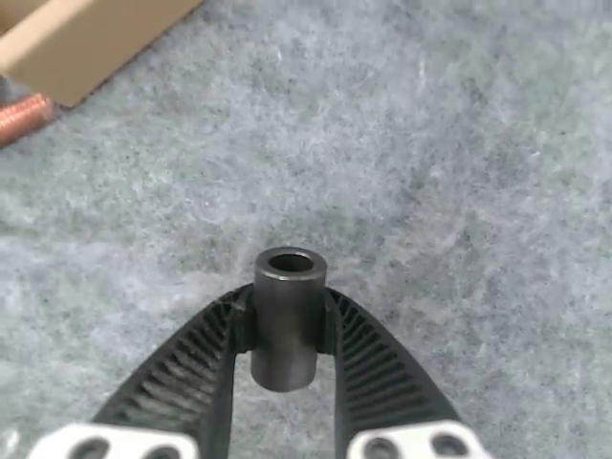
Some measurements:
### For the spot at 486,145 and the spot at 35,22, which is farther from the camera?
The spot at 486,145

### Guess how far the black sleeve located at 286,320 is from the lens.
~113 mm

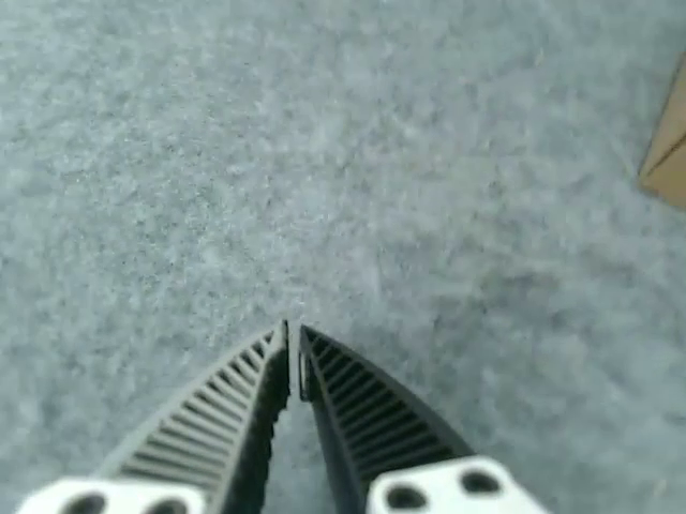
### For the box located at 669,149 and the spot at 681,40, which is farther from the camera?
The spot at 681,40

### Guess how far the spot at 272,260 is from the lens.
~194 mm

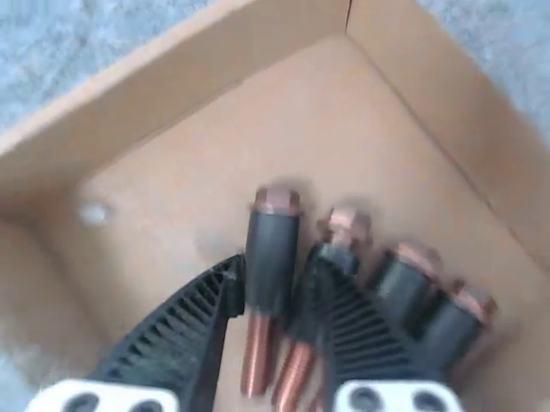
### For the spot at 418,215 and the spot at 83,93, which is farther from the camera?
The spot at 418,215

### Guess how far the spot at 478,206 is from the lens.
~158 mm

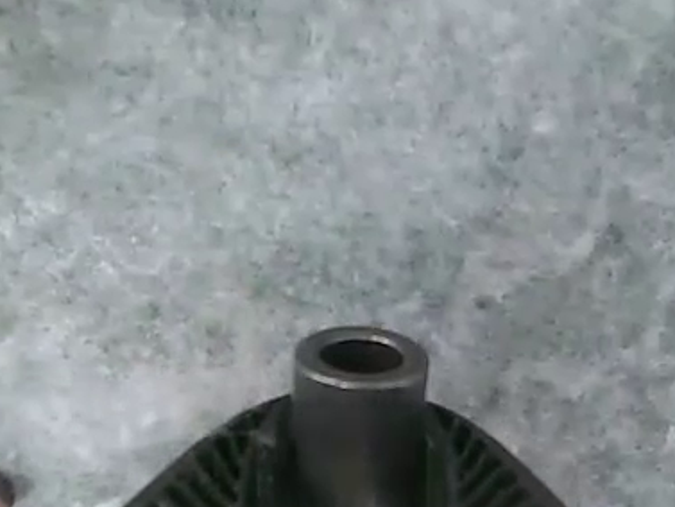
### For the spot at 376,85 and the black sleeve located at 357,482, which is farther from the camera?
The spot at 376,85

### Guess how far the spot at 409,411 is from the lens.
~112 mm

